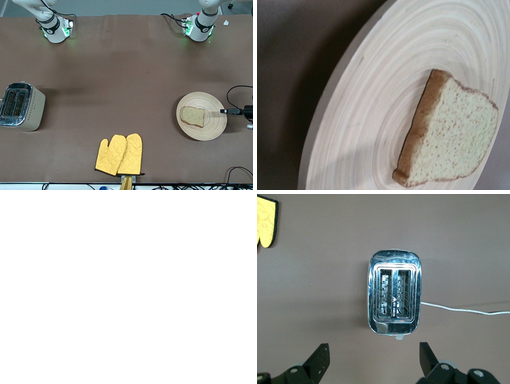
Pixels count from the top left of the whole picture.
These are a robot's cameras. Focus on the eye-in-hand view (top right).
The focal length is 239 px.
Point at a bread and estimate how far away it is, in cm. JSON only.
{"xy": [450, 135], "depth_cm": 25.2}
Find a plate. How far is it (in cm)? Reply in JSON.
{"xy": [361, 166], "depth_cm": 20.1}
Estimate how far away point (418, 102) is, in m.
0.230
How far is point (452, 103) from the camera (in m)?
0.234
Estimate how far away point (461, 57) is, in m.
0.241
